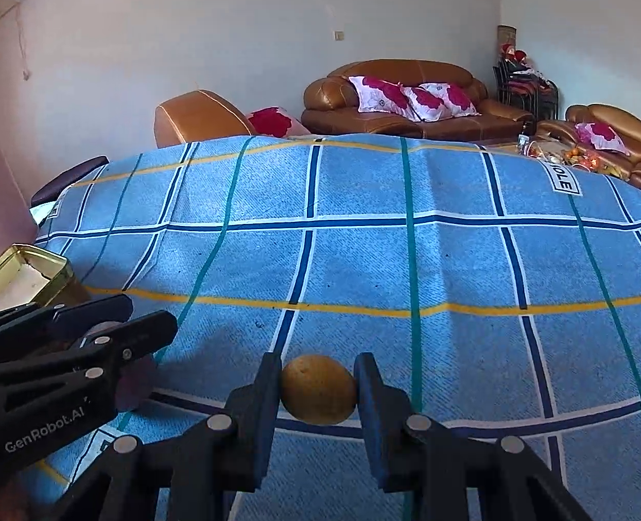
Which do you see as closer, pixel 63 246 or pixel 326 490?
pixel 326 490

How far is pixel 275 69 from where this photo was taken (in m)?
2.203

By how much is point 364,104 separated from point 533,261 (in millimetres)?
2209

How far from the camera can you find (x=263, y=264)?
0.238 meters

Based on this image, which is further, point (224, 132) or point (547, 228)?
point (224, 132)

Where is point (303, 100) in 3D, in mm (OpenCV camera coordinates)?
(-138, -1366, 2444)

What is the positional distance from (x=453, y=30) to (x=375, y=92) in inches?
71.87

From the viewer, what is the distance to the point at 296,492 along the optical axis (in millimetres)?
110

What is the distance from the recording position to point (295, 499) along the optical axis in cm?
10.8

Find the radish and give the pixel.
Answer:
[138,382]

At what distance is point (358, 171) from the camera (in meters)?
0.257

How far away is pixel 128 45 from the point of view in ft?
5.132

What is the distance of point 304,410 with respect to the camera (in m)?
0.102

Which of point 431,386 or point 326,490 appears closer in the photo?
point 326,490

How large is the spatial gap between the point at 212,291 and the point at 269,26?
102.00 inches

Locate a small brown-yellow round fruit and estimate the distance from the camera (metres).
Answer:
(318, 390), 0.101 metres

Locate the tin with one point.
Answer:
(29, 277)

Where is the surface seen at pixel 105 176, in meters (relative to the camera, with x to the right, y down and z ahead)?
(-0.283, -0.117, 0.338)

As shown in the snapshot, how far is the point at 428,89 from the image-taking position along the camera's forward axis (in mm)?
2326

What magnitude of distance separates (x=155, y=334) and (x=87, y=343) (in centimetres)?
3.6
